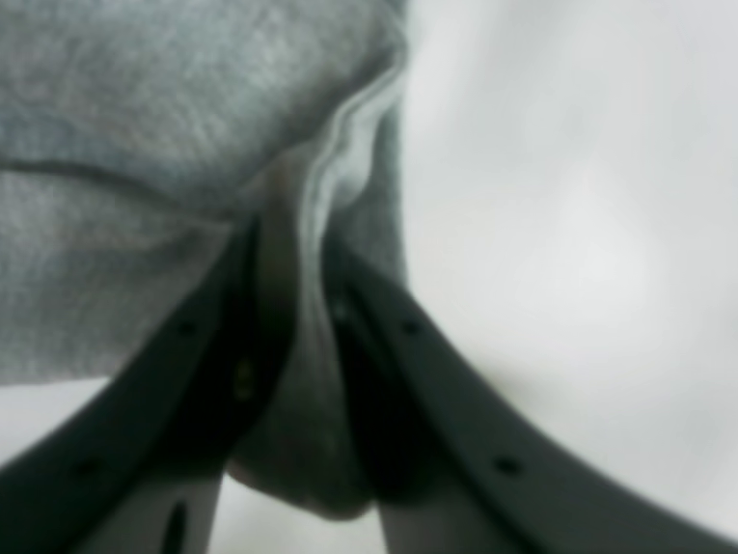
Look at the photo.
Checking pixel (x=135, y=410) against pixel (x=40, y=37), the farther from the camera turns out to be pixel (x=40, y=37).
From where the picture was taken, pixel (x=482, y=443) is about 6.4 cm away.
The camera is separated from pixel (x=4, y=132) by 12.4 cm.
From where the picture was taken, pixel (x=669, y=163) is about 13.7 cm away.
